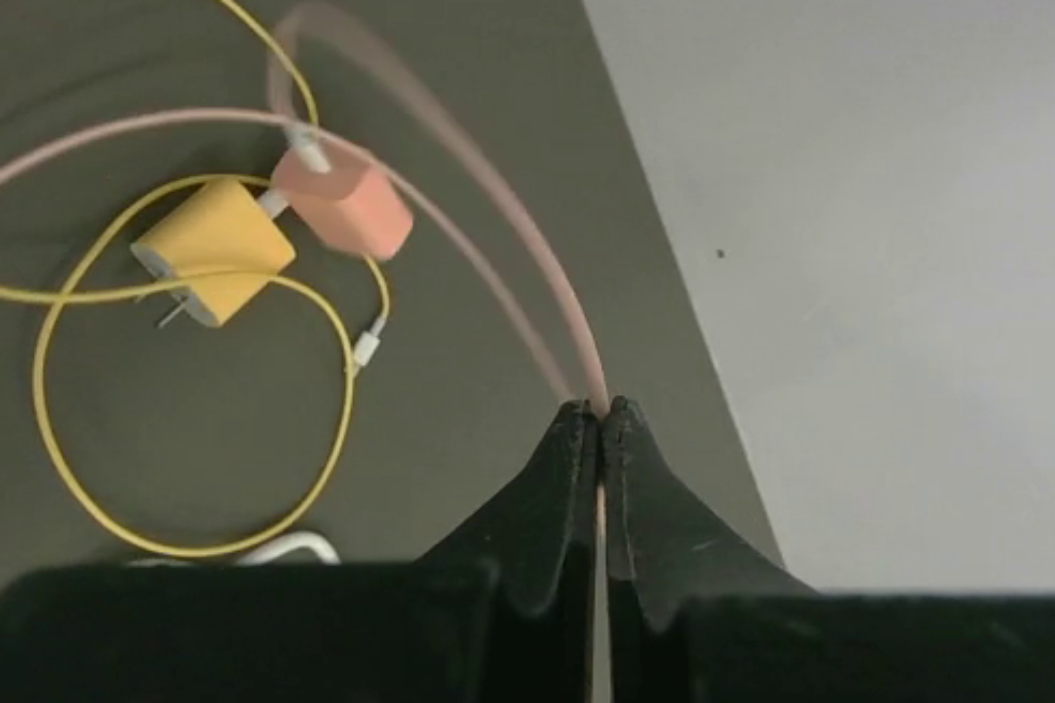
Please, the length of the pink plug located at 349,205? Best guess, 5.9 cm.
